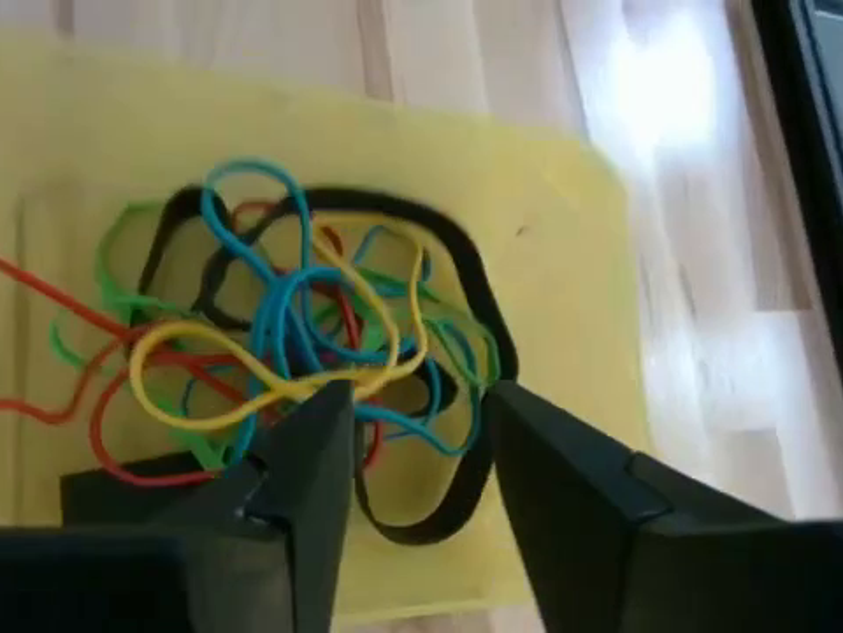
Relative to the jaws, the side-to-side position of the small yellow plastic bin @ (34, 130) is 4.8 inches left.
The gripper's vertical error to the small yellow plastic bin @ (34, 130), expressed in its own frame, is 1.8 inches up.
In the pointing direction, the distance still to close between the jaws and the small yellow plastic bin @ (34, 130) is 3.7 inches.
